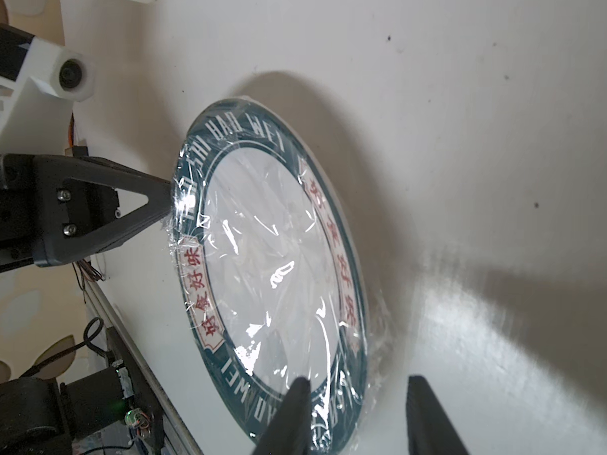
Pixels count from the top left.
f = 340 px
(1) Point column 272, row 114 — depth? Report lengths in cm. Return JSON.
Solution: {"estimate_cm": 14.6}
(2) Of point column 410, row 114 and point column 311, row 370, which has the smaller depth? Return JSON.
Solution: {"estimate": "point column 410, row 114"}
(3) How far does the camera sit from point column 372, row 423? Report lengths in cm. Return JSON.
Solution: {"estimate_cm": 14.9}
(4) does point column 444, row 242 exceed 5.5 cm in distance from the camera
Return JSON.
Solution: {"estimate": true}
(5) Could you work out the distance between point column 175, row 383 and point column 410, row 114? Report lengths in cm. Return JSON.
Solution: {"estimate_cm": 37.5}
